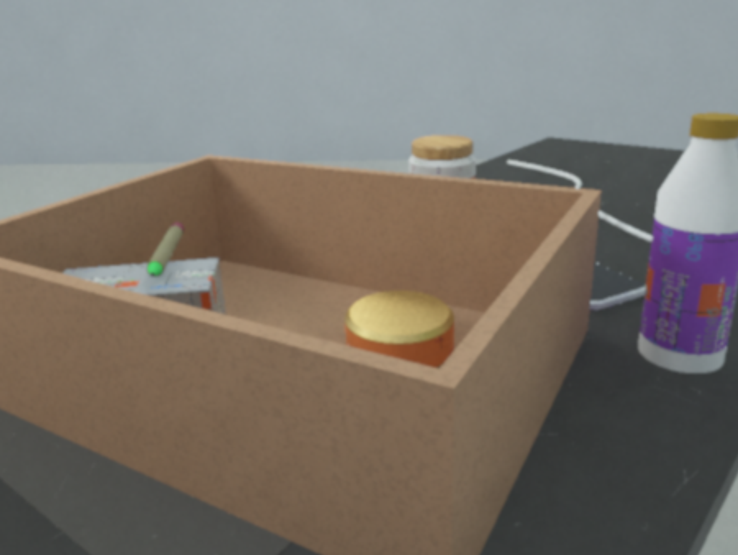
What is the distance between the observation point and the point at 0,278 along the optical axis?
391 millimetres

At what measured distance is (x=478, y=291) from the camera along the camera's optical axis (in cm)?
56.1

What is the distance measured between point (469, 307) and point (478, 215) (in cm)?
8.7

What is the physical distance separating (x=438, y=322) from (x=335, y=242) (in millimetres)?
178

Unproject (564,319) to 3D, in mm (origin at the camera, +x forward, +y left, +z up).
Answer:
(438, -133, -28)

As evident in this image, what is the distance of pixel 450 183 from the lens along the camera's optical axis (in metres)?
0.535

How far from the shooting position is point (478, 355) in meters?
0.272

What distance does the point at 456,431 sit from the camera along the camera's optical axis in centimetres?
26.2

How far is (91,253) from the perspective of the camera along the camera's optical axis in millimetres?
548

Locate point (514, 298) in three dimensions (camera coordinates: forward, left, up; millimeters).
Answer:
(322, -73, -10)

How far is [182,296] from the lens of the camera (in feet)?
1.461

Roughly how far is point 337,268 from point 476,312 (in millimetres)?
147

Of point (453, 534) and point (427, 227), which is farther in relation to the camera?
point (427, 227)

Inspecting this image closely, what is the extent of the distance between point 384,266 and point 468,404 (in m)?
0.337

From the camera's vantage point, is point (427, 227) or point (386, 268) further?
point (386, 268)

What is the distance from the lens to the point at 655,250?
46.7cm
